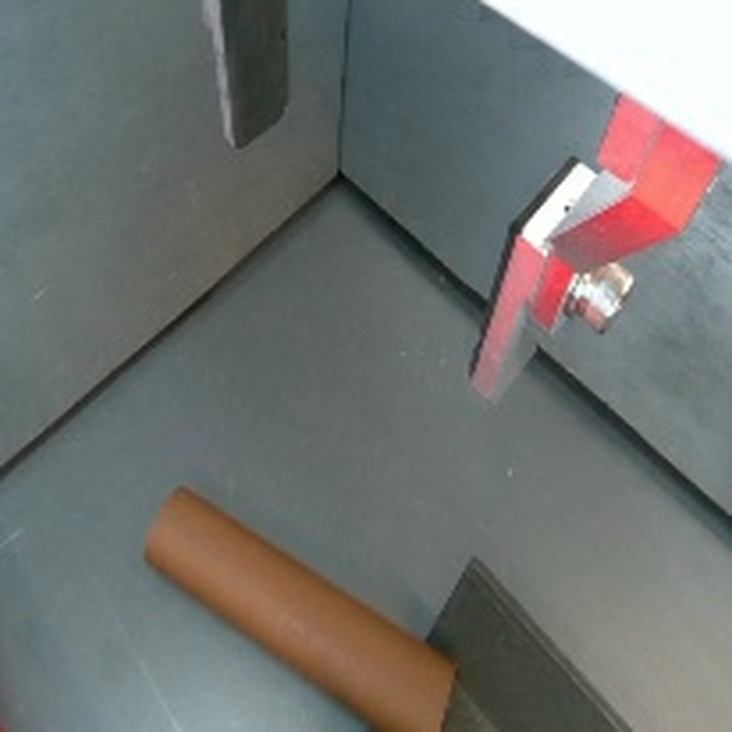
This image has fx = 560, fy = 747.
Operator: Which has the lower depth value, the surface at (559,197) or the surface at (396,72)?
Robot: The surface at (559,197)
Operator: Quick one: depth of the surface at (545,595)? [inches]
Robot: 11.4 inches
Operator: What distance is the surface at (673,296) from the camera at? [inches]
Robot: 12.4 inches
